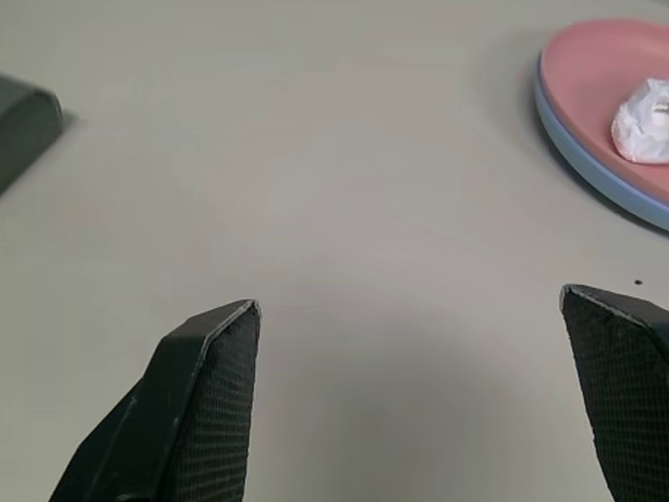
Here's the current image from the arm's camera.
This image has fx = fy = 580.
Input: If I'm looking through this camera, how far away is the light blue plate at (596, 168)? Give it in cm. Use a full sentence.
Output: The z-distance from the camera to the light blue plate at (596, 168) is 30.4 cm.
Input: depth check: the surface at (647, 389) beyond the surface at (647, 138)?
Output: nope
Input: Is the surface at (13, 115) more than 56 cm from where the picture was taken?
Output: nope
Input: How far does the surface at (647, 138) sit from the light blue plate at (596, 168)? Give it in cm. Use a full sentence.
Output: The actual distance between the light blue plate at (596, 168) and the surface at (647, 138) is close to 4.4 cm.
